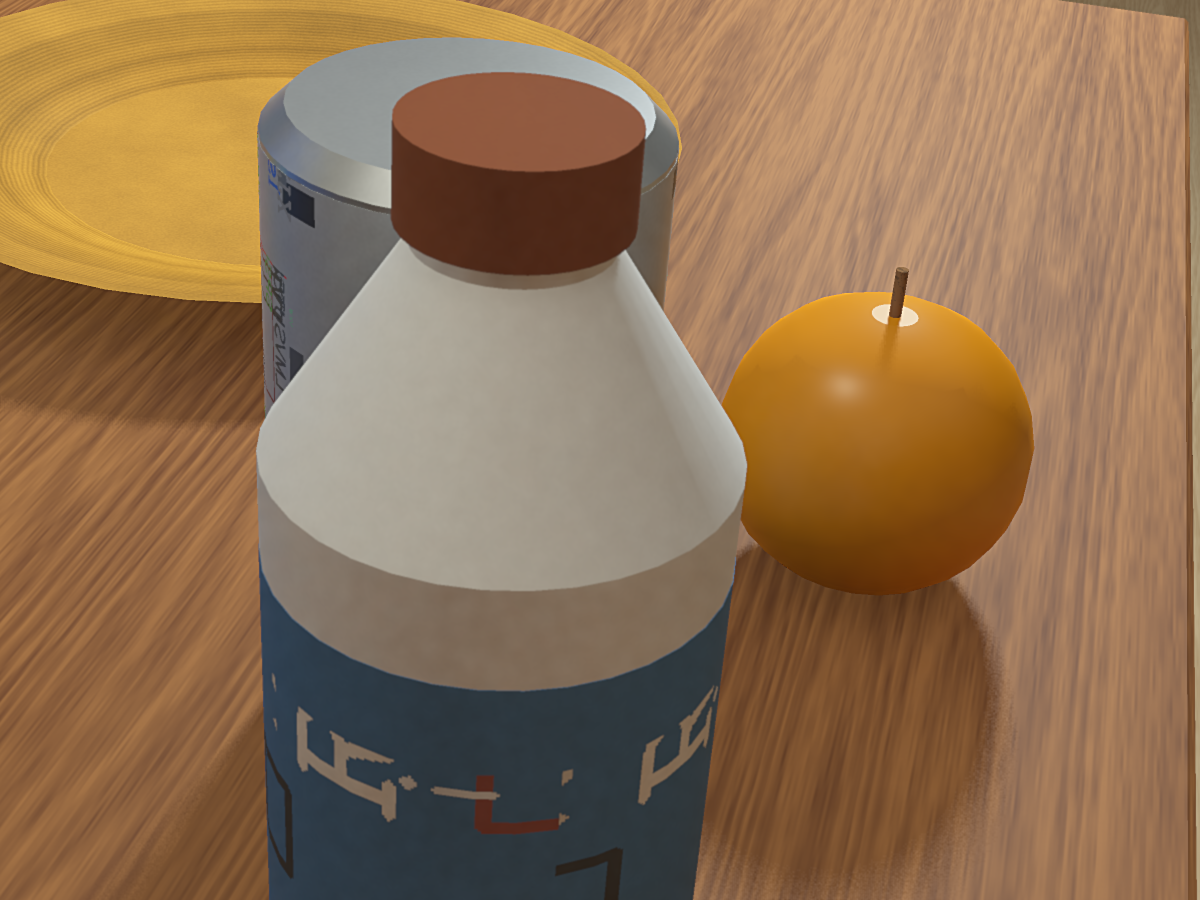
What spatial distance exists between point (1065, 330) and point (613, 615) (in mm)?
314

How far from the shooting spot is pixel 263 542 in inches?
9.83

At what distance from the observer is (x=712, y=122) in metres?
0.625

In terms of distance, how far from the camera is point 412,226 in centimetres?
22.8

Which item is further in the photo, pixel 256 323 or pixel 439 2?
pixel 439 2

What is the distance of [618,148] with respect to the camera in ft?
0.739

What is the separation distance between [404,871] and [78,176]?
0.346m

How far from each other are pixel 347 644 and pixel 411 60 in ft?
0.391

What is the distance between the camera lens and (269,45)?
63.1 cm

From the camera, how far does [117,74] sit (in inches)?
23.84

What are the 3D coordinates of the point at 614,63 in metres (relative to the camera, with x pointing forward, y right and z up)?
(0.611, 0.005, 0.121)

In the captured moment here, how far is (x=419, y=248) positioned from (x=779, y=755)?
0.168 meters

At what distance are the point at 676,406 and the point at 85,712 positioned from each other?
0.558 ft

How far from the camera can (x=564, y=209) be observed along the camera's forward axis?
0.728 feet

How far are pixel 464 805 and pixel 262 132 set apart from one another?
113 millimetres

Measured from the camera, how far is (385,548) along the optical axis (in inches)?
9.05

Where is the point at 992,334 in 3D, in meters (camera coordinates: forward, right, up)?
(0.514, 0.103, 0.030)

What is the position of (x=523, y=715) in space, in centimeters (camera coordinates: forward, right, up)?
(23.8, -0.9, -3.2)

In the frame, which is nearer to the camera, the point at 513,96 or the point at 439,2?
the point at 513,96

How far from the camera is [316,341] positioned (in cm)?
30.0

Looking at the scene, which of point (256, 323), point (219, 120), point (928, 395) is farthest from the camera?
point (219, 120)

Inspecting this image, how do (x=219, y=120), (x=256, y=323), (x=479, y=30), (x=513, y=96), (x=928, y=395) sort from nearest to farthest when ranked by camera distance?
(x=513, y=96) → (x=928, y=395) → (x=256, y=323) → (x=219, y=120) → (x=479, y=30)
